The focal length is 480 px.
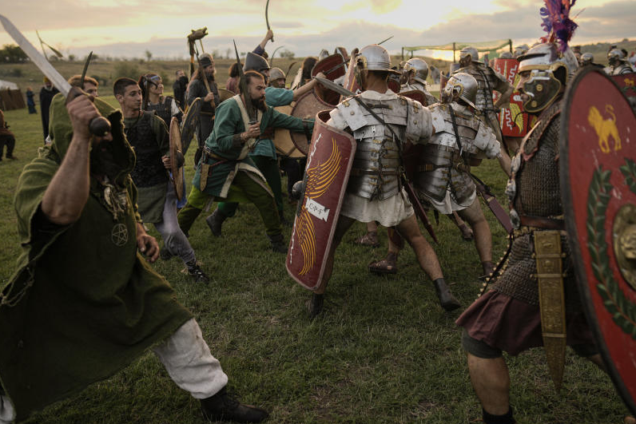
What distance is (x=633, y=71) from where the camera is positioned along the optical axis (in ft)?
25.6

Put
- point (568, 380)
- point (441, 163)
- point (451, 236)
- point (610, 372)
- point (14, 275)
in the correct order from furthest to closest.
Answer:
point (451, 236), point (441, 163), point (568, 380), point (14, 275), point (610, 372)

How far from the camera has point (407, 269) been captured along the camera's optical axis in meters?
4.27

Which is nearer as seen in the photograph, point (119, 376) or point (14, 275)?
point (14, 275)

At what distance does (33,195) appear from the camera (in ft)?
5.75

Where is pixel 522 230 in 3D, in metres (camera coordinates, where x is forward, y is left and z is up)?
(1.95, -0.83, -0.08)

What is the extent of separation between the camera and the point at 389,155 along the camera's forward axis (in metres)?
3.24

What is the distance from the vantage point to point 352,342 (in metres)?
3.14

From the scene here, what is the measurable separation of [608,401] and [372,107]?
2.14m

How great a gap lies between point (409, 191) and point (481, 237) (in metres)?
0.84

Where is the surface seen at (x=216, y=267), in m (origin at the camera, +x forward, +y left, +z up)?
(4.49, 0.96, -0.53)

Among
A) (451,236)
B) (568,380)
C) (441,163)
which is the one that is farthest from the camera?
(451,236)

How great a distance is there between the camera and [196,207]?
462 centimetres

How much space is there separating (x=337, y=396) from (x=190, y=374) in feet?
2.80

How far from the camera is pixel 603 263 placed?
59.1 inches

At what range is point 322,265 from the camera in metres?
3.19

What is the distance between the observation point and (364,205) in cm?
328

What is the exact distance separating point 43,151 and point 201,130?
12.3 ft

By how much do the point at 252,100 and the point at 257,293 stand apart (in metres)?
1.81

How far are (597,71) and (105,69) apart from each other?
196ft

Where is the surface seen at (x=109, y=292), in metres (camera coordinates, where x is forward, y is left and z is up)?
(2.02, 0.89, -0.35)

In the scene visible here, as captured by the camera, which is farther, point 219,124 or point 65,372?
point 219,124

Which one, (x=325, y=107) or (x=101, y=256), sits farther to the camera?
(x=325, y=107)
